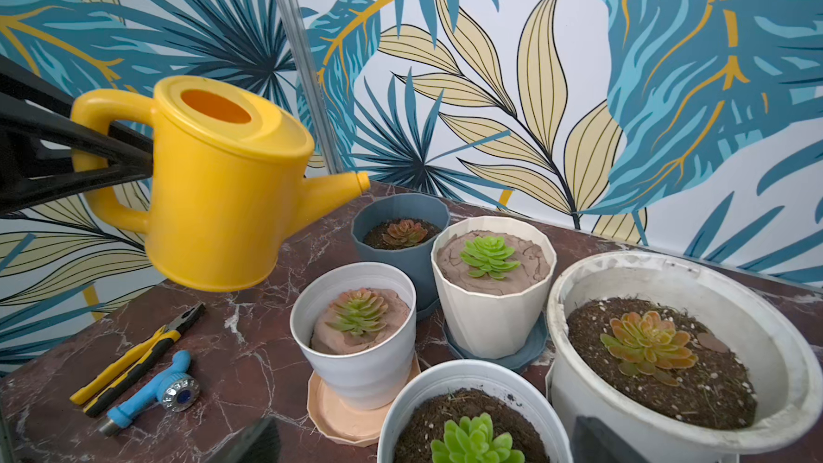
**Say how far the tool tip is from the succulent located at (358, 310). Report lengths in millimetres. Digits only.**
239

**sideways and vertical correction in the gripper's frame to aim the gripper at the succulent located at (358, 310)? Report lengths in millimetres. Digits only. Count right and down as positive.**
(-69, 105)

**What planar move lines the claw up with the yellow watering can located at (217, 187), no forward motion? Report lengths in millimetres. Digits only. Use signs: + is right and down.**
(-133, -35)

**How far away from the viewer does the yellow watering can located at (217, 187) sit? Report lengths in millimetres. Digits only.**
199

